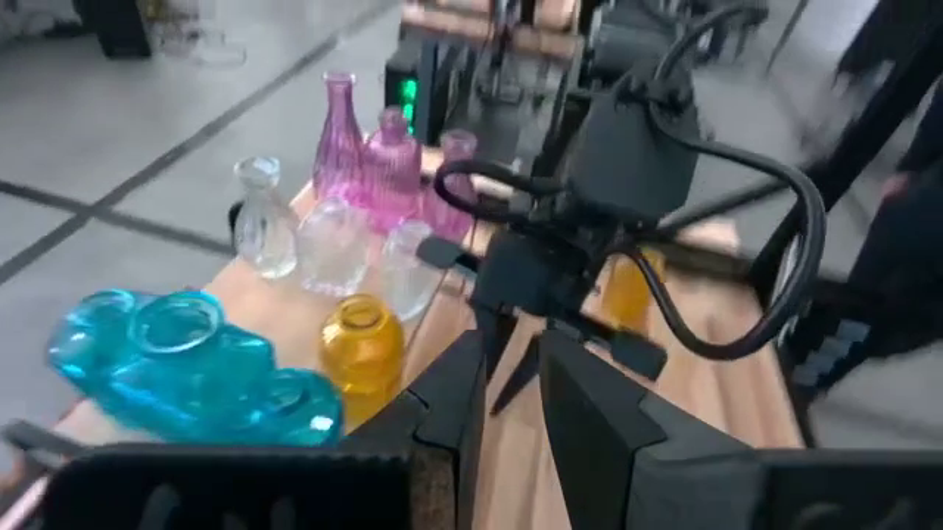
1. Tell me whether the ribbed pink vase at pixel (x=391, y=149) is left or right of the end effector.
left
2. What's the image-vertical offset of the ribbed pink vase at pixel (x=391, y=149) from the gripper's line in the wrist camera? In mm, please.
6 up
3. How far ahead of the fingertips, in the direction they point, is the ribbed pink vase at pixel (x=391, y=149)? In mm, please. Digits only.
384
